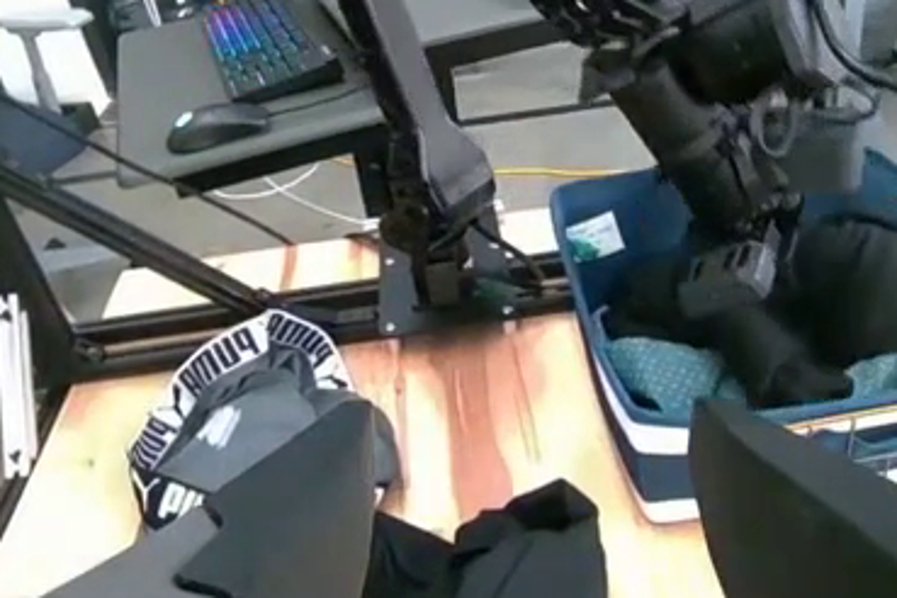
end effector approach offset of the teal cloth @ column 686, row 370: 0.388 m.
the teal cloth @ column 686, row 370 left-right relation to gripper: Right.
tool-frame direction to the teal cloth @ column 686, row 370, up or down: Down.
